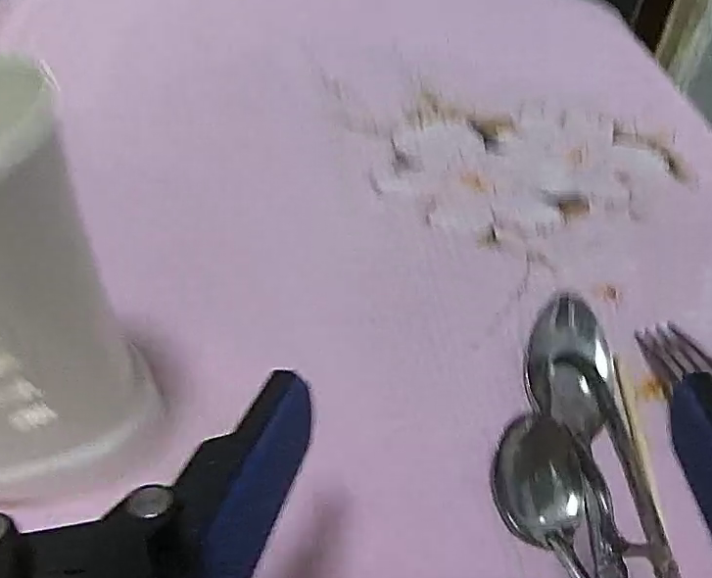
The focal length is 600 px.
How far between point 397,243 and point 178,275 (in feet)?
0.321

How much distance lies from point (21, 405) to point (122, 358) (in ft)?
0.130

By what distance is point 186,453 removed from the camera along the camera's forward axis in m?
0.203

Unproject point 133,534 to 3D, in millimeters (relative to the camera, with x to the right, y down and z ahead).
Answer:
(-33, 34, 76)

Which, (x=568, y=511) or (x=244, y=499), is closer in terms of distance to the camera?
(x=244, y=499)

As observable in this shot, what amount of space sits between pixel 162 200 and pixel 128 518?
8.65 inches

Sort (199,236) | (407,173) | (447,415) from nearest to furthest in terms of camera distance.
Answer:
(447,415) → (199,236) → (407,173)

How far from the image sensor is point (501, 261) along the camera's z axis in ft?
0.861

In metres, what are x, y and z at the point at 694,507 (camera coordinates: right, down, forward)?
(0.118, 0.084, 0.184)

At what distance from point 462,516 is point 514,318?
3.49 inches

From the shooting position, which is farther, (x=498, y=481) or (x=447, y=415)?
(x=447, y=415)

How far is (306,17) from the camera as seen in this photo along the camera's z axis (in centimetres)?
38.5

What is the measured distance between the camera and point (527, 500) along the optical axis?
0.181m

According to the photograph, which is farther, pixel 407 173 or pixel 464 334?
pixel 407 173

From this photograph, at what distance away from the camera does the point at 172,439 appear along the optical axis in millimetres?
206

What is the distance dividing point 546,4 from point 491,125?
182 mm

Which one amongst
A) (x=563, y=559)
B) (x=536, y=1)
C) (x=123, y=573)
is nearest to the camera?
(x=123, y=573)

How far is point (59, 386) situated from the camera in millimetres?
152

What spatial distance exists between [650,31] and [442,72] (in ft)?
2.325

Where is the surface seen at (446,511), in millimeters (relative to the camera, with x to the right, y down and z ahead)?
(27, 74, 188)

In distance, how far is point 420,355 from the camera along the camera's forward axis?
0.753 feet

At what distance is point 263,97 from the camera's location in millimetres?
337

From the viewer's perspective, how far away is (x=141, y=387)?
194mm
